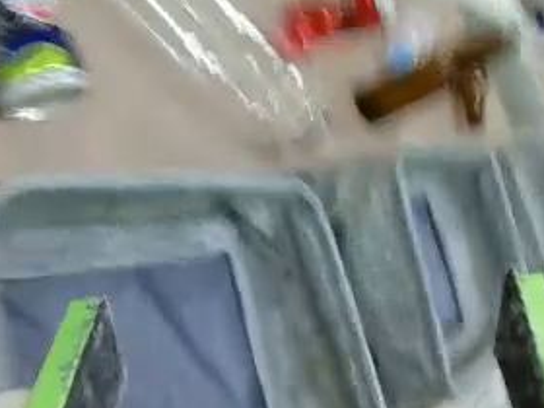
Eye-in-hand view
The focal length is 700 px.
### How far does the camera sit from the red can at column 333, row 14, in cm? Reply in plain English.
That's 64.0 centimeters.

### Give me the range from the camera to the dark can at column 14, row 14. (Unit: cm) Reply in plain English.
It's about 39.1 centimeters away.

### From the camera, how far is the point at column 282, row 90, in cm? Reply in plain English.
Around 66.9 centimeters.

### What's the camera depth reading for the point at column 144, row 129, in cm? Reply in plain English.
The point at column 144, row 129 sits about 51.1 centimeters away.

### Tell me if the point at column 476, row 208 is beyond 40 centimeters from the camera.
Yes.

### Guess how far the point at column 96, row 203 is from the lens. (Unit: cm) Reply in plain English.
Maybe 37.0 centimeters.

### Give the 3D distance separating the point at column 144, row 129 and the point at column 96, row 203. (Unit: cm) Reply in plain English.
Straight line: 15.1 centimeters.

